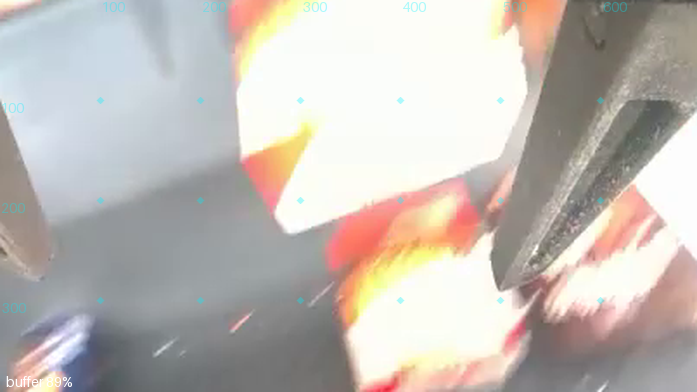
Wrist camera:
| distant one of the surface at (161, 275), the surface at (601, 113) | surface at (161, 275) |
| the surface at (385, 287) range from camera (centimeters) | 44.3 |
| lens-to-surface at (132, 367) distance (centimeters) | 47.4 |
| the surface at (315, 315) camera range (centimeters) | 46.0 |
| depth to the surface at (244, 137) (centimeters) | 37.2 |
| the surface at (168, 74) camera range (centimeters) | 33.3 |
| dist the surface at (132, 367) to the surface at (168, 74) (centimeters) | 27.4 |
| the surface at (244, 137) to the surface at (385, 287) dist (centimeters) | 16.3 |
